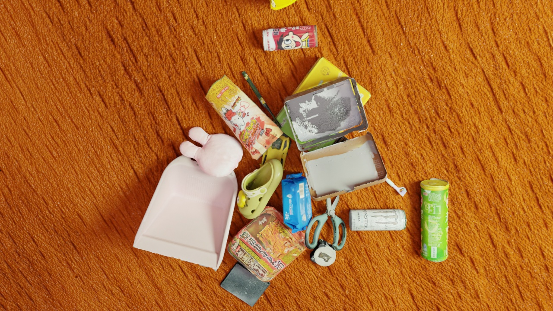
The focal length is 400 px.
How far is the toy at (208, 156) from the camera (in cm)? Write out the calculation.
Opposite edges: (188, 133), (238, 164)
Actual span parallel to the image plane ≈ 15.6 cm
Span in the image = √((238 − 188)² + (164 − 133)²) = 59 px
Depth = focal length × actual span / span in the image = 400 × 15.6 / 59 = 105.8 cm
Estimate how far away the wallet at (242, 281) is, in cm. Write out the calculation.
Opposite edges: (228, 273), (261, 295)
Actual span parallel to the image plane ≈ 11.6 cm
Span in the image = √((261 − 228)² + (295 − 273)²) = 40 px
Depth = focal length × actual span / span in the image = 400 × 11.6 / 40 = 116.0 cm
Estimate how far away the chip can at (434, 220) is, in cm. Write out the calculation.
Opposite edges: (434, 178), (434, 261)
Actual span parallel to the image plane ≈ 22.5 cm
Span in the image = 261 − 178 = 83 px
Depth = focal length × actual span / span in the image = 400 × 22.5 / 83 = 108.4 cm
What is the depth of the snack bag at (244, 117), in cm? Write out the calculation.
Opposite edges: (216, 81), (269, 147)
Actual span parallel to the image plane ≈ 21.5 cm
Span in the image = √((269 − 216)² + (147 − 81)²) = 85 px
Depth = focal length × actual span / span in the image = 400 × 21.5 / 85 = 101.2 cm
